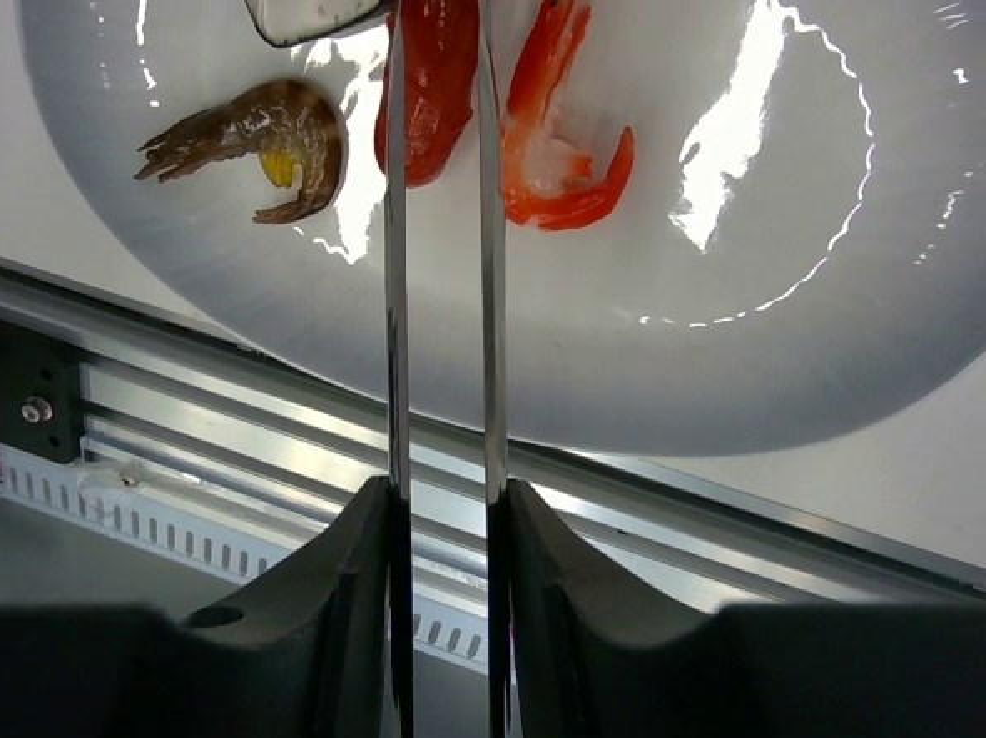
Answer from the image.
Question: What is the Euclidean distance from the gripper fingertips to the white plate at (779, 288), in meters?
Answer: 0.143 meters

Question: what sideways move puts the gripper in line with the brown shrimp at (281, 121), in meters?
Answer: 0.058 meters to the left

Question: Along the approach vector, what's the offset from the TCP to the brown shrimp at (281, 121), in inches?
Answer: 5.4 inches

